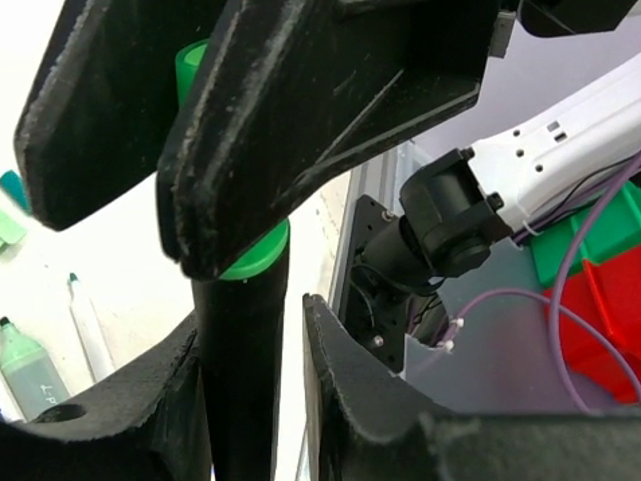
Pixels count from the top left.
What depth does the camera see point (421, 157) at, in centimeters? about 75.1 cm
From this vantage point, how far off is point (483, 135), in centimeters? about 73.2 cm
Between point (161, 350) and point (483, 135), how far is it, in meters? about 0.703 m
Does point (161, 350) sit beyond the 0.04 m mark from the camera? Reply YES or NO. YES
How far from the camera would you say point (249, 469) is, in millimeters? about 110 mm
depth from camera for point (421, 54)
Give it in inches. about 3.9 in
